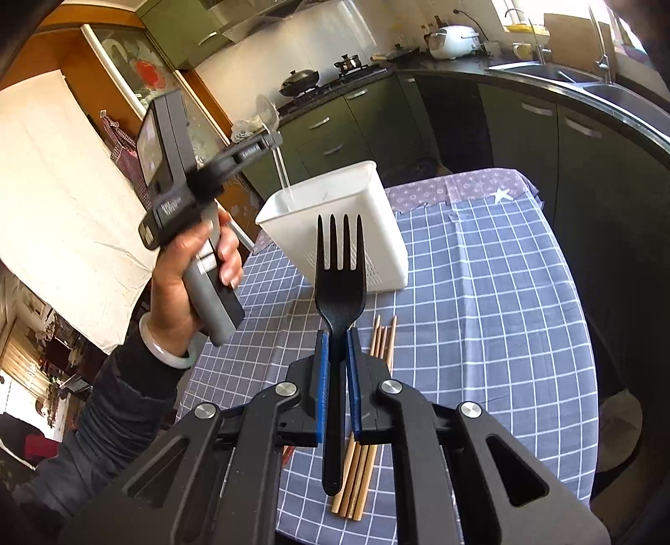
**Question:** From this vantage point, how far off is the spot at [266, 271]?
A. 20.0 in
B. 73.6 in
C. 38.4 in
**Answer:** A

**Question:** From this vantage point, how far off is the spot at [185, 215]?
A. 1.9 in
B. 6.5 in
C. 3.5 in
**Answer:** B

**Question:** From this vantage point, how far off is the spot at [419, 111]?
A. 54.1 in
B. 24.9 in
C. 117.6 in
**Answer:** A

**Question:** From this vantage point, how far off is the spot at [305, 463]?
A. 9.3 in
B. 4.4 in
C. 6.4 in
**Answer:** A

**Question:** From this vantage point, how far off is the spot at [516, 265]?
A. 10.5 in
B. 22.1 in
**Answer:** A

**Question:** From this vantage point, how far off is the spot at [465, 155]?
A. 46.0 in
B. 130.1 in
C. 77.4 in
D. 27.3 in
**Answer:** A

